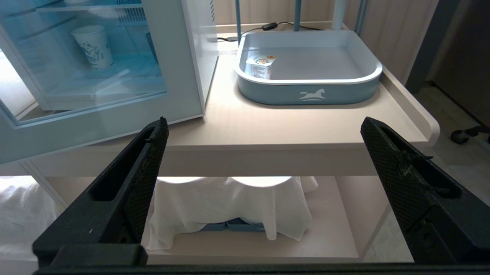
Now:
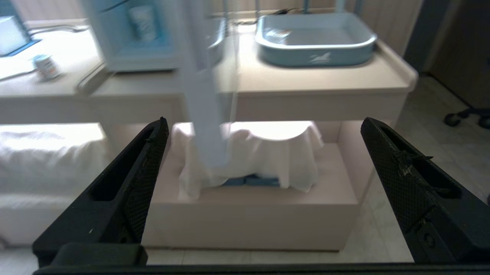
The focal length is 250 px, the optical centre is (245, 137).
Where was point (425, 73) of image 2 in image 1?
[429, 82]
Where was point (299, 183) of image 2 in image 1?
[289, 230]
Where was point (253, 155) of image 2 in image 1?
[234, 200]
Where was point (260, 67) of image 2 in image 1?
[237, 105]
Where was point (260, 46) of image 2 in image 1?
[238, 77]
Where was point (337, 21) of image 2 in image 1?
[335, 39]
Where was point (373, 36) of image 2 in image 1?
[379, 66]
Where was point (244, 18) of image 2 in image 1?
[223, 33]
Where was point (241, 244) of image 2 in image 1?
out of view
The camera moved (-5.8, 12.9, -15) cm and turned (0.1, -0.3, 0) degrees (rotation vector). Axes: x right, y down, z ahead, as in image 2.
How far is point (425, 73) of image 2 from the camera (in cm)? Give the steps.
In image 1: (429, 82)
Lens distortion: small
Without the rotation = (429, 82) rotated by (-0.1, 0.3, 0) degrees = (431, 82)
Disparity in y = 82 - 73 = 9 px, too small to triangulate
Depth ≈ 231.8 cm
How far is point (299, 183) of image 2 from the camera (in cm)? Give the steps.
In image 1: (289, 230)
Lens distortion: small
Without the rotation = (289, 230) rotated by (-0.1, 0.3, 0) degrees = (290, 231)
Disparity in y = 231 - 183 = 48 px
Pixels from centre = 231 - 137 = 94 px
Depth = (focal length · move down - pixels from centre · move ahead) / disparity = (250 · 12.9 - 94 · (-15)) / 48 = (3225 - (-1410)) / 48 = 4635 / 48 = 96.6 cm
